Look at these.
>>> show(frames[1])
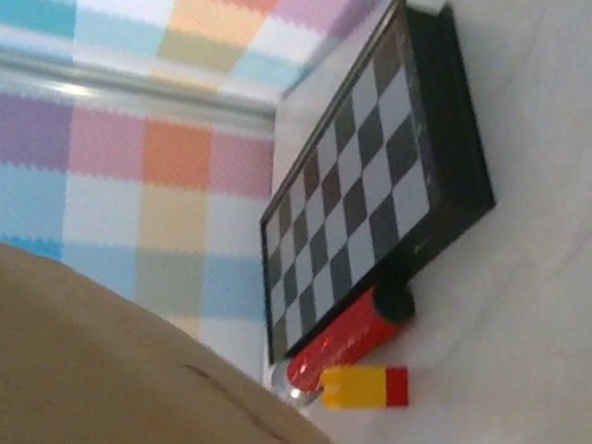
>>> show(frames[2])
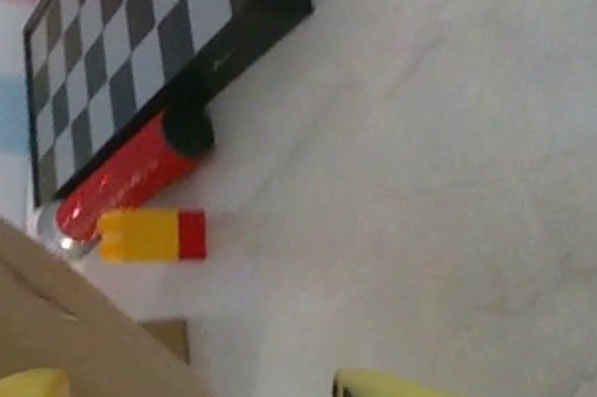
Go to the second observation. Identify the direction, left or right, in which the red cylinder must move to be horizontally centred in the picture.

Right.

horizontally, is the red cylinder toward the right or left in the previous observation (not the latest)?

Right.

